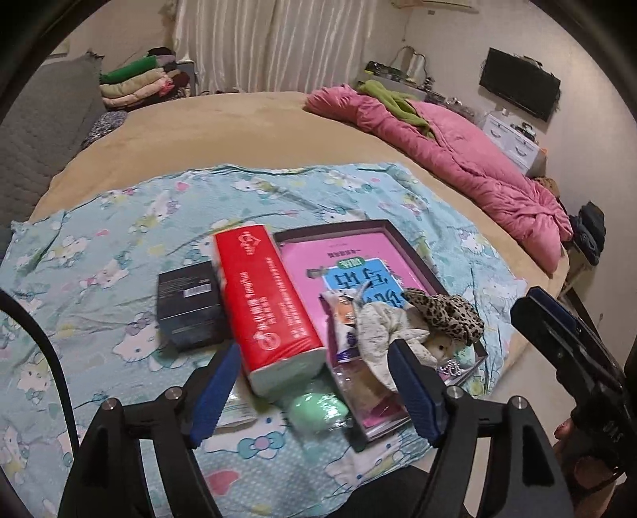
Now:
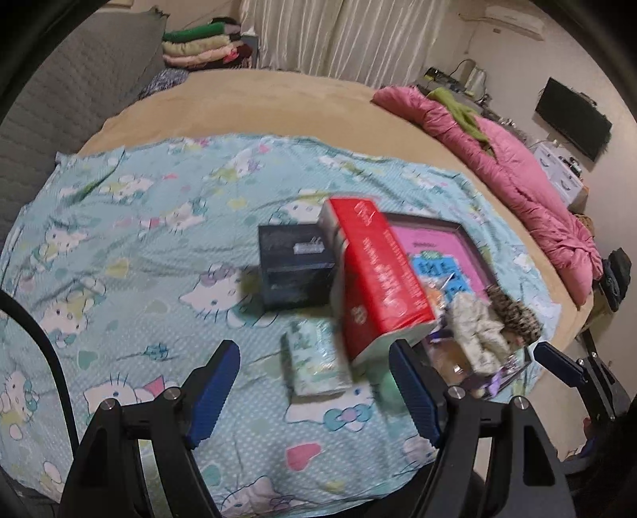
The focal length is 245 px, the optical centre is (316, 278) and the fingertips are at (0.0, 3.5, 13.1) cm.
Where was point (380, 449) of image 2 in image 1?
[300, 474]
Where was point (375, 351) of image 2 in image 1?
[270, 382]
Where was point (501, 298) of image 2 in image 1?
[420, 301]
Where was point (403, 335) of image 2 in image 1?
[284, 367]
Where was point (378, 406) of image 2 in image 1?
[292, 433]
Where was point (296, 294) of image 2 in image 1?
[196, 335]
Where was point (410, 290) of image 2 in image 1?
[288, 318]
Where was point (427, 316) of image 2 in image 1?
[311, 343]
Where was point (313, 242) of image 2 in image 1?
[201, 282]
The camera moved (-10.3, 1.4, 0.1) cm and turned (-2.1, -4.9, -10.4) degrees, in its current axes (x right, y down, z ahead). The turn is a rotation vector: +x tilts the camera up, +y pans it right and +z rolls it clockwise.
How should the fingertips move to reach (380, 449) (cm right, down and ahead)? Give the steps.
Same point in image 1: (300, 474)
Lens distortion: too large to triangulate
Depth ≈ 20.4 cm
Right of the camera ≈ 6.8 cm
Down from the camera ≈ 17.9 cm
From the fingertips = (right, down, depth) − fingertips = (6.8, 17.9, 20.4) − (0.0, 3.5, 13.1) = (6.8, 14.4, 7.3) cm
Between the fingers? no
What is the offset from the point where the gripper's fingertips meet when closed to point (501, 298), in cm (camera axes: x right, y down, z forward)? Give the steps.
Same point in image 1: (420, 301)
Lens distortion: too large to triangulate
Depth ≈ 24.8 cm
Right of the camera ≈ 23.8 cm
Down from the camera ≈ 2.6 cm
From the fingertips = (right, down, depth) − fingertips = (23.8, 2.6, 24.8) − (0.0, 3.5, 13.1) = (23.8, -0.9, 11.7) cm
Between the fingers? no
